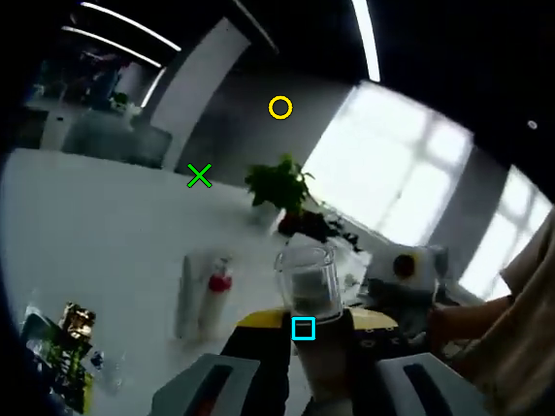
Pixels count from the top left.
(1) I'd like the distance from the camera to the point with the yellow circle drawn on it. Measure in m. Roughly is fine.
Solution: 2.6 metres or so.
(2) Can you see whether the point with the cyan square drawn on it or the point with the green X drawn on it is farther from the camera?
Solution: The point with the green X drawn on it, it's more distant.
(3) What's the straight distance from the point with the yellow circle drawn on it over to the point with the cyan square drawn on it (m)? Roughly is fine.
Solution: The distance is about 2.9 metres.
